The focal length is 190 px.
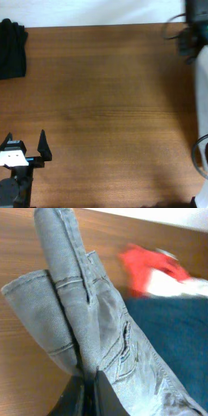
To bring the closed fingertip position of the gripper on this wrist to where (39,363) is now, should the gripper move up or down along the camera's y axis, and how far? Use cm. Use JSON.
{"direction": "down", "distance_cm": 5.0}

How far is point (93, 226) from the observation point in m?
0.384

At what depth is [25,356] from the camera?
0.967ft

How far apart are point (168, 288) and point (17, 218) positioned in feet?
1.041

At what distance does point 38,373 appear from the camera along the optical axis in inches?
11.83

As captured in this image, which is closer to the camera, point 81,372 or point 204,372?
point 81,372

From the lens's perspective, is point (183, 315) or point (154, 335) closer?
point (154, 335)

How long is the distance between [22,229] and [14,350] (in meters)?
0.210

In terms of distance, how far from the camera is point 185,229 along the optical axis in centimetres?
50.6

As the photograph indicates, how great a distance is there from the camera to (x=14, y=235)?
12.25 inches

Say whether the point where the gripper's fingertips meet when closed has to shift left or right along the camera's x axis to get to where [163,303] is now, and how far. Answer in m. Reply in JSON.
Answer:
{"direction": "right", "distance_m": 0.125}

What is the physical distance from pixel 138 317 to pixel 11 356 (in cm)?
23.0

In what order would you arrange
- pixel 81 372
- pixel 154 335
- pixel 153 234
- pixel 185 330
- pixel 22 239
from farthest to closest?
pixel 153 234 → pixel 185 330 → pixel 154 335 → pixel 22 239 → pixel 81 372

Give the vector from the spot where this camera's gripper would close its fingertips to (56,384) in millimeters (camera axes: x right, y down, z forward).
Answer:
(-71, 87, 217)

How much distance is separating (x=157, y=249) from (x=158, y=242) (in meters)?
0.017

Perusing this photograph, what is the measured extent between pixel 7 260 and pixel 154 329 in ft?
0.953

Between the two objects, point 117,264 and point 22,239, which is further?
point 117,264

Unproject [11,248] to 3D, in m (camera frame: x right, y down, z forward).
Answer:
(-0.158, -0.109, 0.306)

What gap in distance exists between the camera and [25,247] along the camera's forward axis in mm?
317

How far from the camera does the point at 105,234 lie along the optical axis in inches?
15.56

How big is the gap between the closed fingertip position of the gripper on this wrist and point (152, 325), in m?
0.289

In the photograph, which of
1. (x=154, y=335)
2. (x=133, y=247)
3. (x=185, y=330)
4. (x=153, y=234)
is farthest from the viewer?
(x=153, y=234)

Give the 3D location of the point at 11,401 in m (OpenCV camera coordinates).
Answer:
(-0.143, 0.139, 0.277)

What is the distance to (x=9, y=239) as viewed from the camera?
0.306 meters

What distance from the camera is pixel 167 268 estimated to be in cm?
41.0

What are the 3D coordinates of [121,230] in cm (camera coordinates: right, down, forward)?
(3.8, -18.0, 41.5)

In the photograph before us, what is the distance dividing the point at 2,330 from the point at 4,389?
3.57 inches
